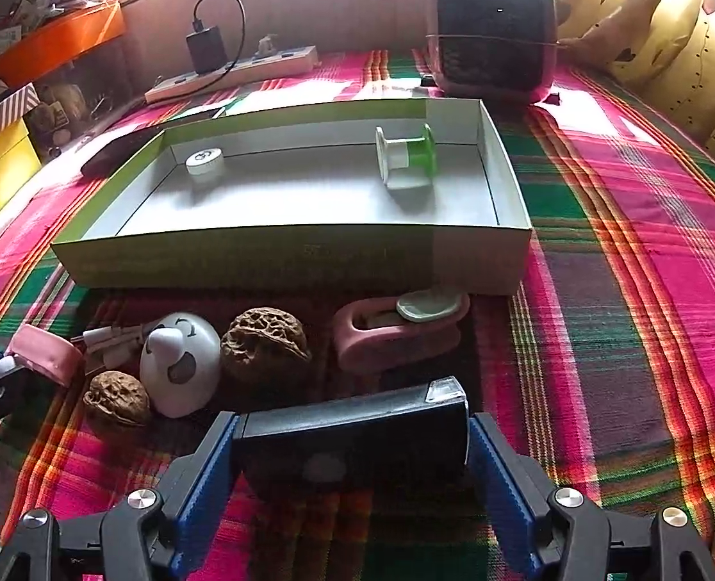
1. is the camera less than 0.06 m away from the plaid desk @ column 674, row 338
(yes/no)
no
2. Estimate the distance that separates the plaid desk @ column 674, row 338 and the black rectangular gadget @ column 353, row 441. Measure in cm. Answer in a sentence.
Going straight from the plaid desk @ column 674, row 338 to the black rectangular gadget @ column 353, row 441 covers 14.8 cm.
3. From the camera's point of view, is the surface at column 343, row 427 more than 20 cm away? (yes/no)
no
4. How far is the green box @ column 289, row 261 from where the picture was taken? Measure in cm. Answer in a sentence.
Along the camera's viewing axis, the green box @ column 289, row 261 is 16.1 cm out.
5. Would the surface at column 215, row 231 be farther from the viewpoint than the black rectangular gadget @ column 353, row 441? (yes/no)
yes
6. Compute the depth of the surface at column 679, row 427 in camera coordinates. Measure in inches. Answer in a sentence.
The estimated depth of the surface at column 679, row 427 from the camera is 4.2 in.
